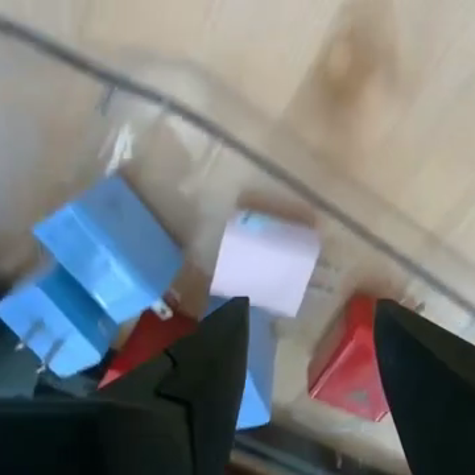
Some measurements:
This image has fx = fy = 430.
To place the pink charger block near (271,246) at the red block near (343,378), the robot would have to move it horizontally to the right in the image.
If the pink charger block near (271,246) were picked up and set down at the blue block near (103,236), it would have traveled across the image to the left.
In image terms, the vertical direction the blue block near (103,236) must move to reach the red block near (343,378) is down.
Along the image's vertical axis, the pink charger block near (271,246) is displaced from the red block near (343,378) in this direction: up.
